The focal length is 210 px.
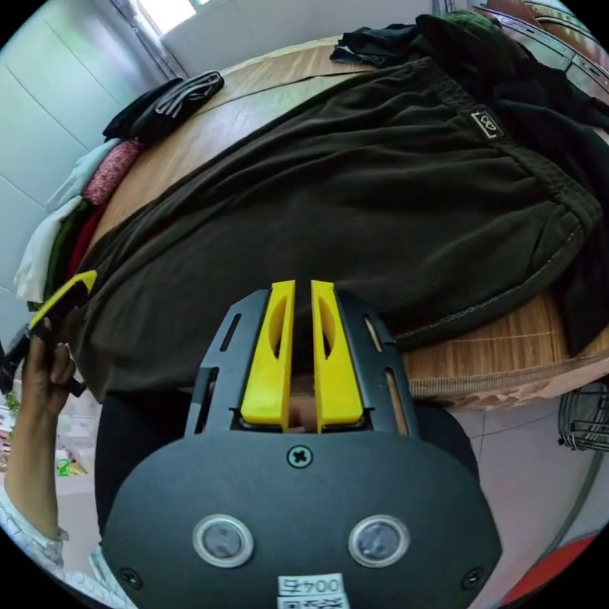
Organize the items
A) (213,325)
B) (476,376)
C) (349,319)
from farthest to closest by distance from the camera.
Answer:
1. (213,325)
2. (476,376)
3. (349,319)

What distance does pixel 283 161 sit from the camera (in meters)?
0.245

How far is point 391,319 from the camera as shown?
0.163m

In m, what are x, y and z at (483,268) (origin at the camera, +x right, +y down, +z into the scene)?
(0.161, -0.030, 0.151)

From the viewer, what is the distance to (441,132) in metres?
0.191

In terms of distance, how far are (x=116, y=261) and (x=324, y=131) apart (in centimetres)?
44.1

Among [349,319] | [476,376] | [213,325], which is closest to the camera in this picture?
[349,319]

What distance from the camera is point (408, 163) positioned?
0.642 ft

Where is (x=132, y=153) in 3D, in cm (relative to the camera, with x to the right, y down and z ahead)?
(-66.2, -56.7, 53.3)

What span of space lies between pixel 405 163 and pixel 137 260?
1.370 feet

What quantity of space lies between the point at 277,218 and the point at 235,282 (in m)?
0.086

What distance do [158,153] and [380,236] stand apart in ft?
2.480

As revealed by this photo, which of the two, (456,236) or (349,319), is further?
(456,236)

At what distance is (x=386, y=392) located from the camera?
0.218ft

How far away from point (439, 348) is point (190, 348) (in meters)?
0.249

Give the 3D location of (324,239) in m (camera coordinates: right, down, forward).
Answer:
(0.020, -0.064, 0.203)

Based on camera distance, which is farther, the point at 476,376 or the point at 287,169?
the point at 287,169

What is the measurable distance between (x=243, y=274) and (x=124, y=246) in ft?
1.038

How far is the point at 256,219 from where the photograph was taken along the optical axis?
0.787ft

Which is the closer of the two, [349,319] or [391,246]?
[349,319]

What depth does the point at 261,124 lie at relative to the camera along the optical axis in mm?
350

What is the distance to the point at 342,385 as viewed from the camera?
6.9cm

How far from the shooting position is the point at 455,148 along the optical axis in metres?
0.187
